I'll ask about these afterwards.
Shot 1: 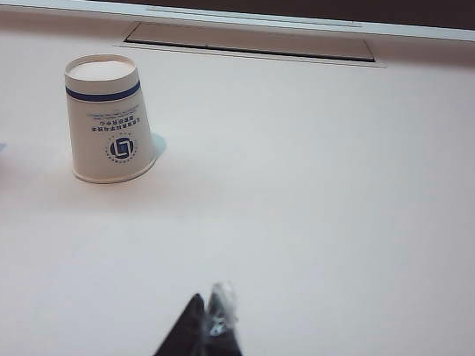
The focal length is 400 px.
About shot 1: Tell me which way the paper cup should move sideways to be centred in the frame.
right

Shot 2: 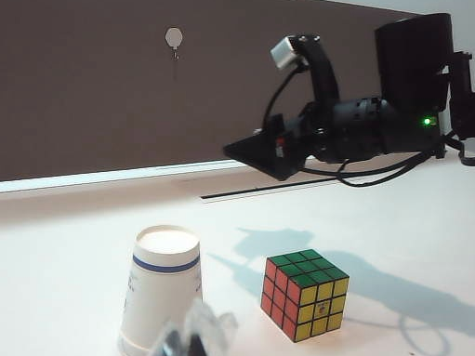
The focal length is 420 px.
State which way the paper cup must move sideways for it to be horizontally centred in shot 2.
right

